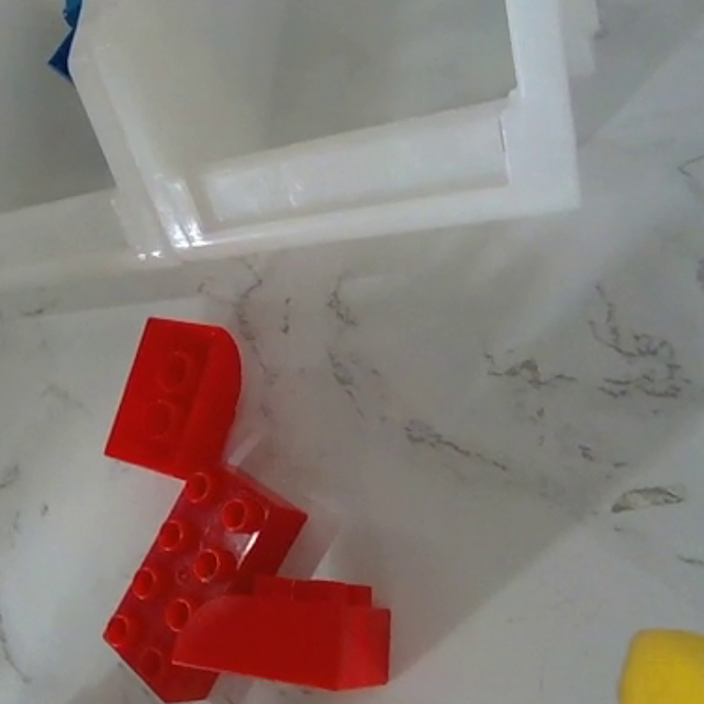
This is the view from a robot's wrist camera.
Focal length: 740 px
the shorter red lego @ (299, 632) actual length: 5 cm
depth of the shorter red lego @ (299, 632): 17 cm
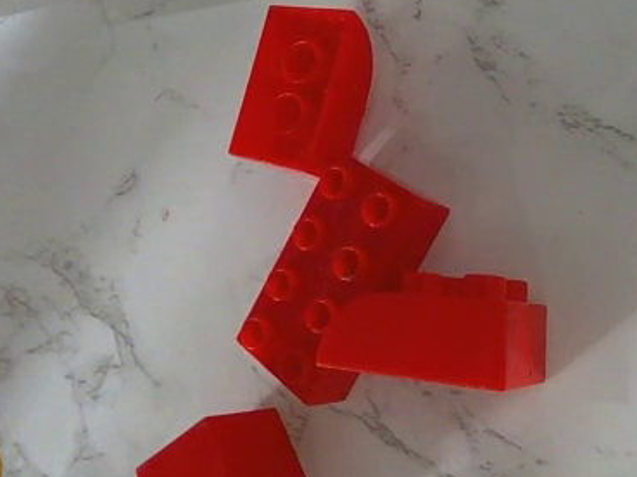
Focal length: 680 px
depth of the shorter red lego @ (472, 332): 15 cm
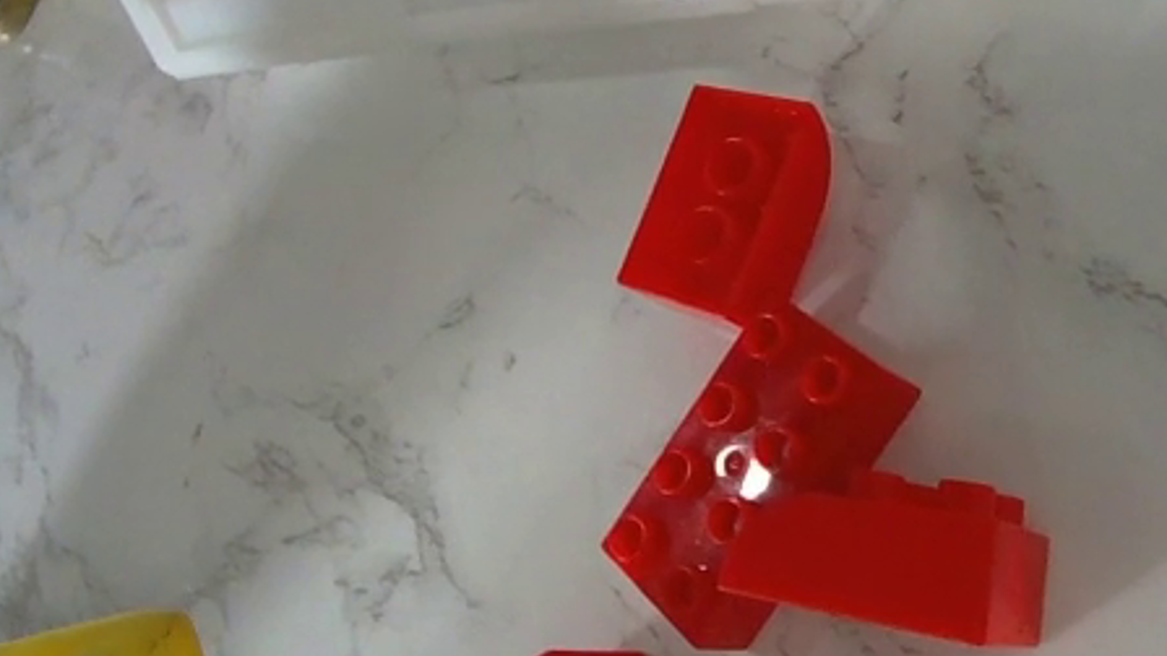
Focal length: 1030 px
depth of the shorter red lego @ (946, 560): 16 cm
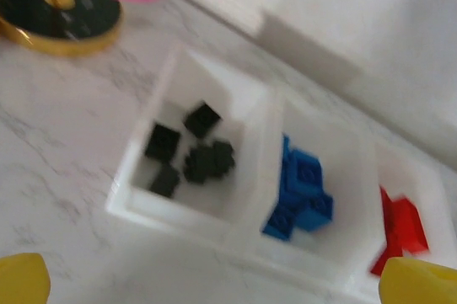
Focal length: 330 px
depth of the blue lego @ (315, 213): 34 cm
